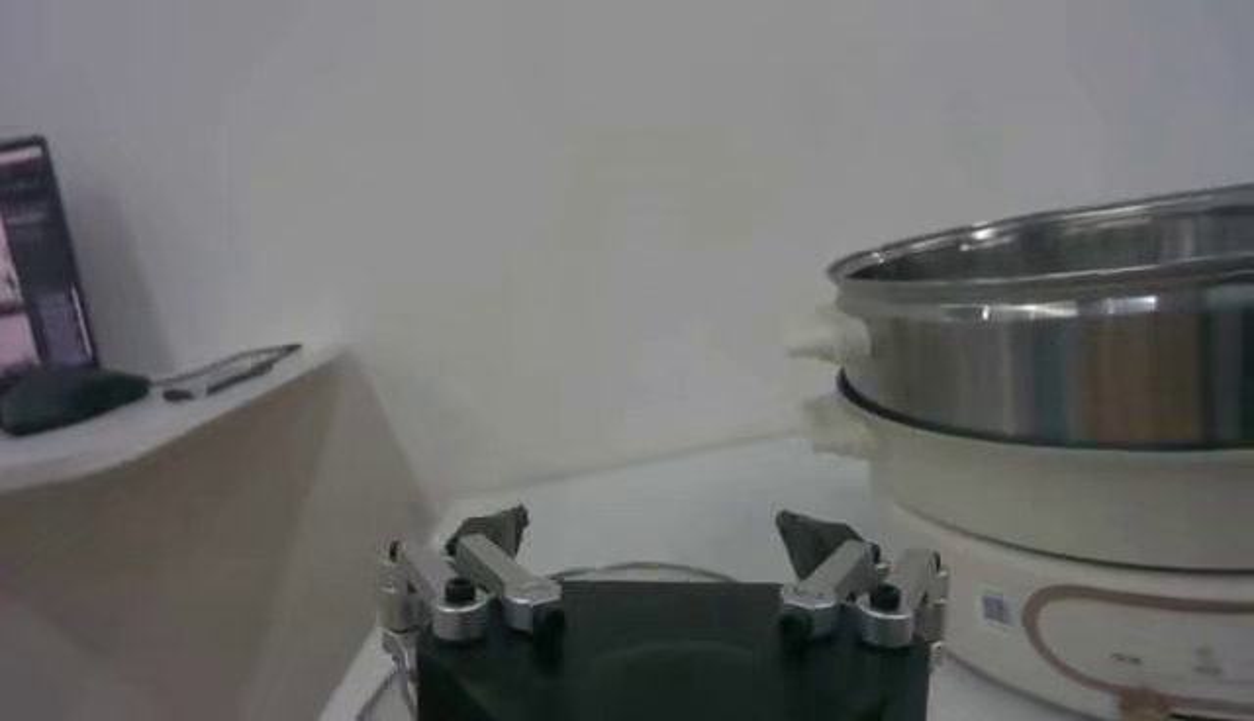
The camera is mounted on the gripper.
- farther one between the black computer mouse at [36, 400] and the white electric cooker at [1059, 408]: black computer mouse
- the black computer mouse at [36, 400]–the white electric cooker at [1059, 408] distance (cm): 67.0
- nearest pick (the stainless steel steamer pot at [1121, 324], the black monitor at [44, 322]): stainless steel steamer pot
